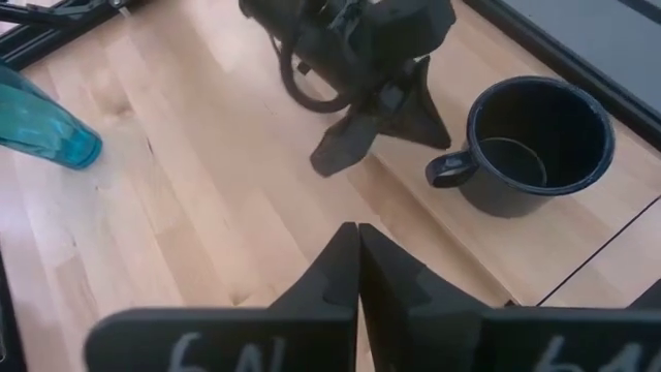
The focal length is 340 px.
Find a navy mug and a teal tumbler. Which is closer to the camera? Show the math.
Navy mug: at (537, 145), depth ≈ 32.8 cm
Teal tumbler: at (46, 130), depth ≈ 39.9 cm
Depths: 32.8 < 39.9
Closer to the camera: navy mug
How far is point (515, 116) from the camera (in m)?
0.315
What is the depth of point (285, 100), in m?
0.463
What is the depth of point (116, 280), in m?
0.397
